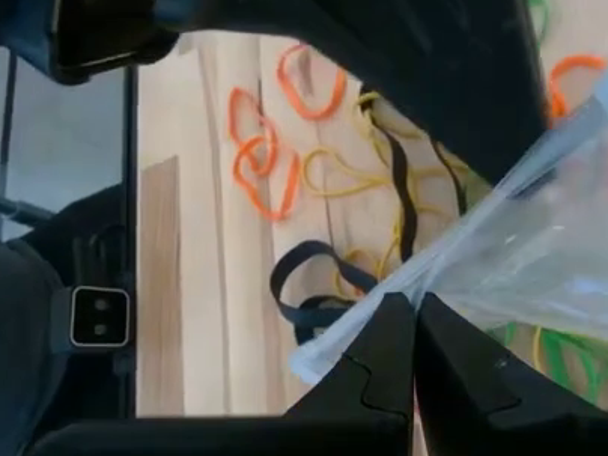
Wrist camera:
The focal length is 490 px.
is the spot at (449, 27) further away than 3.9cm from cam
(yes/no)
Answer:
Yes
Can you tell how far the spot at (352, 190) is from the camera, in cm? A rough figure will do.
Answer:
Roughly 31cm.
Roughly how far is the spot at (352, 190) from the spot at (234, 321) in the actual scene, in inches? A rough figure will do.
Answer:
I get 5in.
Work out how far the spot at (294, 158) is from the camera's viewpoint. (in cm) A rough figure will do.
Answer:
The camera is 34cm from the spot at (294, 158).
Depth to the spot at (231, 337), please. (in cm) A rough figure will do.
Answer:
It's 34cm away.
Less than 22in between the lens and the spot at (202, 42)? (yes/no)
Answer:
Yes
